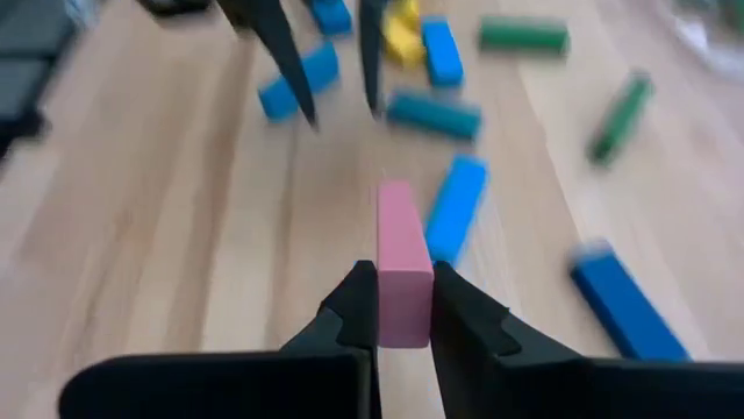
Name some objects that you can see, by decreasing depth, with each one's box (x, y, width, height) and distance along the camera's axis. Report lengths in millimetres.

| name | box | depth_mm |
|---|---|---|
| green block | [480, 16, 90, 39] | 330 |
| blue rectangular block | [422, 17, 41, 70] | 308 |
| blue rectangular block | [386, 91, 95, 49] | 286 |
| green block | [588, 72, 65, 93] | 260 |
| blue rectangular block | [425, 155, 62, 110] | 242 |
| blue rectangular block | [571, 249, 118, 112] | 196 |

